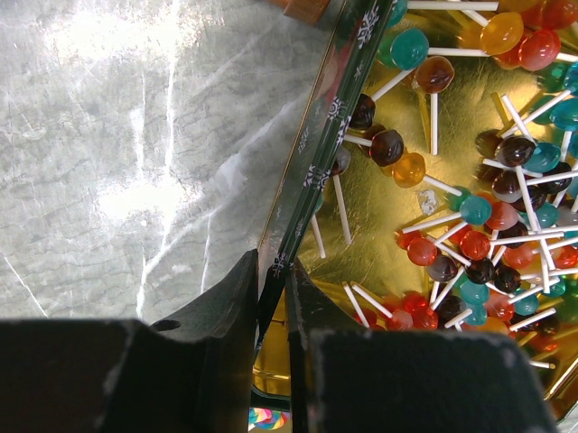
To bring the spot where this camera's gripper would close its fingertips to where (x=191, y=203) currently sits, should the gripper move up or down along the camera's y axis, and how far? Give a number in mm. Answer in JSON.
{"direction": "up", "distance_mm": 25}

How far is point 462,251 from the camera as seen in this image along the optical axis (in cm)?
18.0

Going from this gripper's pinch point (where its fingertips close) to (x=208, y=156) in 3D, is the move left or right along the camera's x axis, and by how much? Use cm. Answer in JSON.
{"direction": "left", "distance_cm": 2.9}

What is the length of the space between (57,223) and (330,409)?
0.553 ft

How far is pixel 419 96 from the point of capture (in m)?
0.150

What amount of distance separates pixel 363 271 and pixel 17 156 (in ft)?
0.543

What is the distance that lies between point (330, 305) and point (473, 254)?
12.0 cm

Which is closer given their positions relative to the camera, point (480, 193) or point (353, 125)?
point (353, 125)

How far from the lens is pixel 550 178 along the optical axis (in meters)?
0.162

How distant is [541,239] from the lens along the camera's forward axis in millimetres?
174

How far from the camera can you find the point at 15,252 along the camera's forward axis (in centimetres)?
16.2

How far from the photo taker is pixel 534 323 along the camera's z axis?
203mm

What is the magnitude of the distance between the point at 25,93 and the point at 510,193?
0.688 feet

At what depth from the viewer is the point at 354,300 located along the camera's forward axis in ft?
0.622

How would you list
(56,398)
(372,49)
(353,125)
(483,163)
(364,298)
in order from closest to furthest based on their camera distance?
(56,398) → (372,49) → (353,125) → (483,163) → (364,298)

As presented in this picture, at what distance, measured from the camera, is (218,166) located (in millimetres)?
157

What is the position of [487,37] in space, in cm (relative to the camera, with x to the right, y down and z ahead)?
(7.8, -7.1, 13.7)

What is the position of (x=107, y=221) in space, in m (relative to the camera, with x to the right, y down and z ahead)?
(-0.083, 0.001, 0.161)

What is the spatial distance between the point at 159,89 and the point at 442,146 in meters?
0.126

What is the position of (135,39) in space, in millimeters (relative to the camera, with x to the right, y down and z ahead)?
(-58, -68, 133)

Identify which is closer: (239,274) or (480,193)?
(239,274)

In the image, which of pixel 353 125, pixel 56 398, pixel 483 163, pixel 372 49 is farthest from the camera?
pixel 483 163

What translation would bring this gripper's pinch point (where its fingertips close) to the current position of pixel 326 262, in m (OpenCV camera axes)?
(0.026, 0.004, 0.031)

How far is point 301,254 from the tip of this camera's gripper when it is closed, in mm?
29

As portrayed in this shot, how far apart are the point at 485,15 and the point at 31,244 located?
0.710 feet

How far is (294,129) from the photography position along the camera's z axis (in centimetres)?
15.5

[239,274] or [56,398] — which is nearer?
[56,398]
